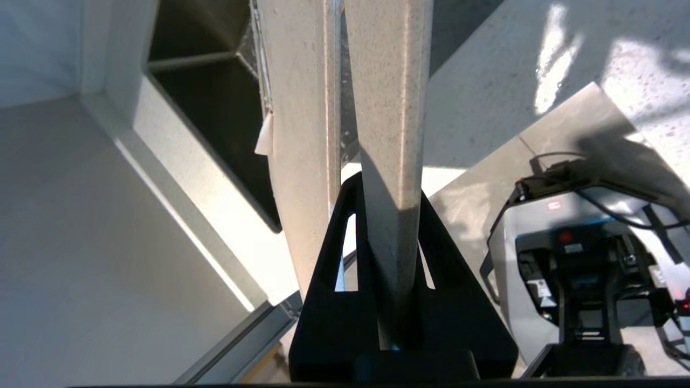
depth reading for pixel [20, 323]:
19.8 inches
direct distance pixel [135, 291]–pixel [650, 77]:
29.4 inches
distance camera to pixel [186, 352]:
24.1 inches
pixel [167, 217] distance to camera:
27.7 inches
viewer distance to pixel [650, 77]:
10.7 inches
